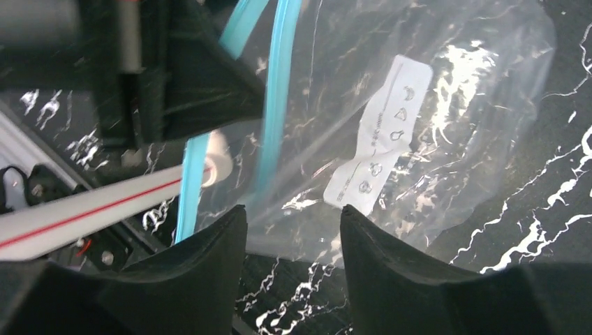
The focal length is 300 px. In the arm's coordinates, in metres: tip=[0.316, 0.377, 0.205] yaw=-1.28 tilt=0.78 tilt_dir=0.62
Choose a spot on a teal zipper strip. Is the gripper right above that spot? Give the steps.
Teal zipper strip: at (190, 177)
Going straight down, the gripper lands at: (345, 163)
Error right in the picture ≈ -0.077 m
Error up in the picture ≈ 0.008 m (measured parallel to the ground, though from here the point appears below the landing spot)
Picture right, in the arm's axes = (cos(yaw), sin(yaw)) = (cos(-1.28), sin(-1.28)) = (0.287, -0.958)
Picture up, in the arm's axes = (-sin(yaw), cos(yaw)) = (0.958, 0.287)
Move = error right * picture right + error up * picture up = -0.077 * (0.287, -0.958) + 0.008 * (0.958, 0.287) = (-0.014, 0.076) m
New position = tip + move = (0.316, 0.377) + (-0.014, 0.076) = (0.302, 0.453) m
Length of the move = sqrt((-0.014)^2 + 0.076^2) = 0.077 m
Lined up (within 0.02 m)? 0.077 >= 0.02, so no
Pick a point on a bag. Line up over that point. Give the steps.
Bag: at (405, 88)
Going straight down, the gripper lands at: (345, 163)
Error right in the picture ≈ 0.058 m
Error up in the picture ≈ 0.075 m
Picture right, in the arm's axes = (cos(yaw), sin(yaw)) = (cos(-1.28), sin(-1.28)) = (0.287, -0.958)
Picture up, in the arm's axes = (-sin(yaw), cos(yaw)) = (0.958, 0.287)
Move = error right * picture right + error up * picture up = 0.058 * (0.287, -0.958) + 0.075 * (0.958, 0.287) = (0.088, -0.034) m
New position = tip + move = (0.316, 0.377) + (0.088, -0.034) = (0.404, 0.343) m
Length of the move = sqrt(0.088^2 + (-0.034)^2) = 0.094 m
Lined up before moving (within 0.02 m)? 0.094 >= 0.02, so no
